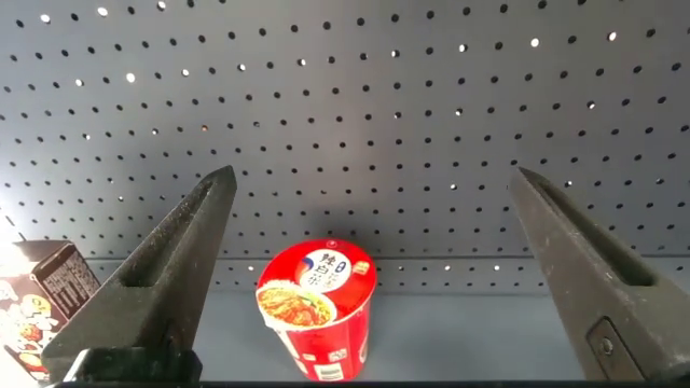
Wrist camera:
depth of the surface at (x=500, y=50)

Roughly 261 mm.

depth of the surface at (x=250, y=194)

Roughly 356 mm.

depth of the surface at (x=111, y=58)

Roughly 291 mm.

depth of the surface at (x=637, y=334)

Roughly 68 mm.

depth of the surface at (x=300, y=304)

Roughly 273 mm.

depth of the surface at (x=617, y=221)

Roughly 327 mm.

